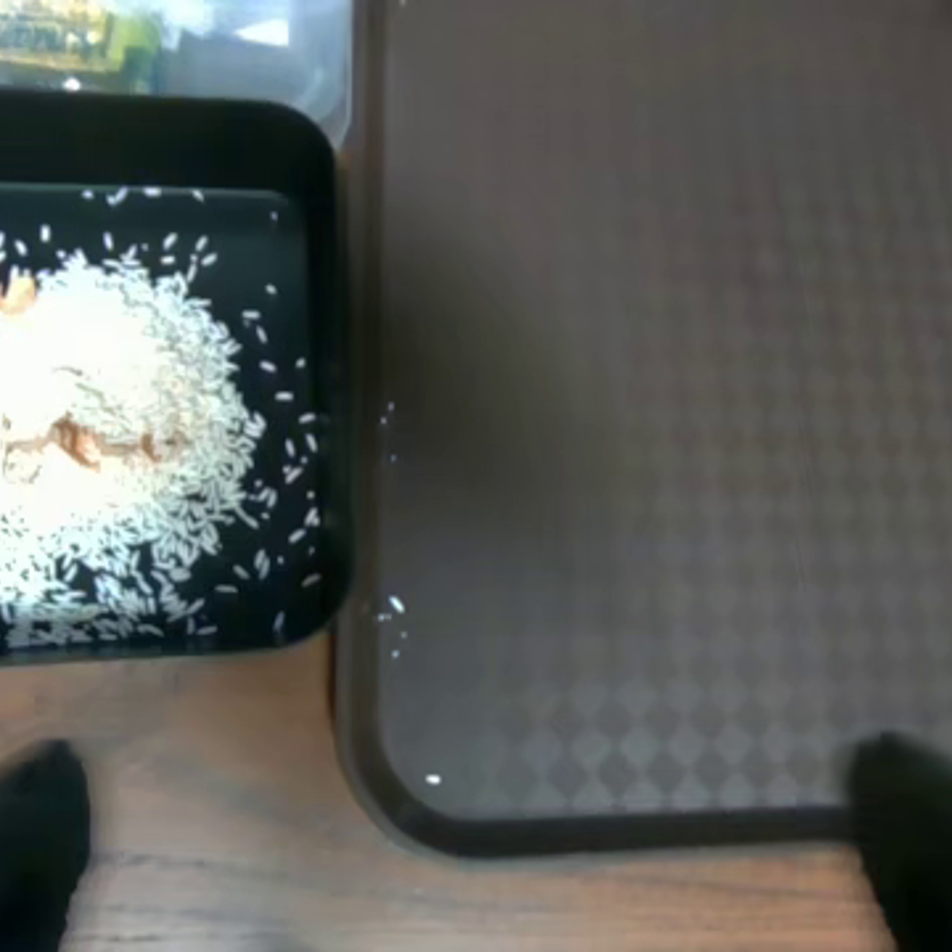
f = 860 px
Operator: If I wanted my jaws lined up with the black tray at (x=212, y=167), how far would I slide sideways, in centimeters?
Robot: Left: 9 centimeters
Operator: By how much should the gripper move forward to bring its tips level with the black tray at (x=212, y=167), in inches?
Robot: 10 inches
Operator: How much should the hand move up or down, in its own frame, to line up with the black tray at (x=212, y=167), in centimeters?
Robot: Up: 4 centimeters
